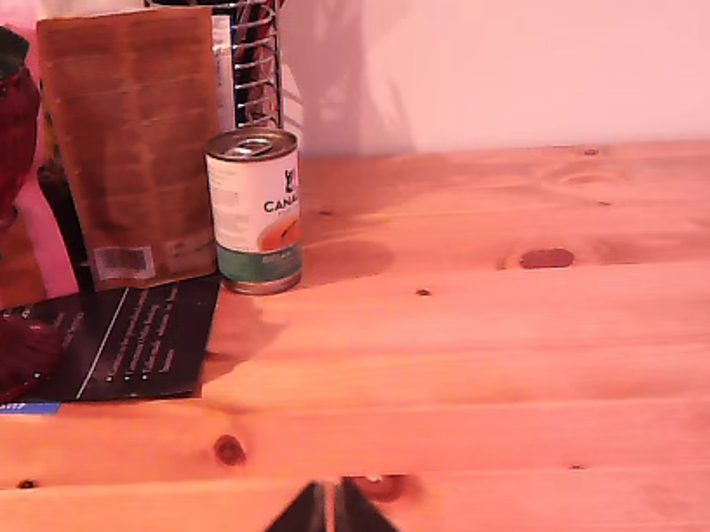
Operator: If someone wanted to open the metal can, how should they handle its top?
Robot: Pull the tab carefully; edges may be sharp.
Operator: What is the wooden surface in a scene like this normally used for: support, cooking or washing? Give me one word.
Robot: Support
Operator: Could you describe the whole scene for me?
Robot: A wooden plank surface with several dark knots stretches across the view, against a pale wall. Most of the items are grouped on the left, including a can, a brown package, a dark printed sheet and some dark red glossy object. The right side is mostly empty, and everything has a warm pinkish tint.
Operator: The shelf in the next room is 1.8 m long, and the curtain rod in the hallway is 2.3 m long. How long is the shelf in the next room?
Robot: 1.8 m
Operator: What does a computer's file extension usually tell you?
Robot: The type of file
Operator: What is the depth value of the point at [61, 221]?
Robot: about 0.508 meters
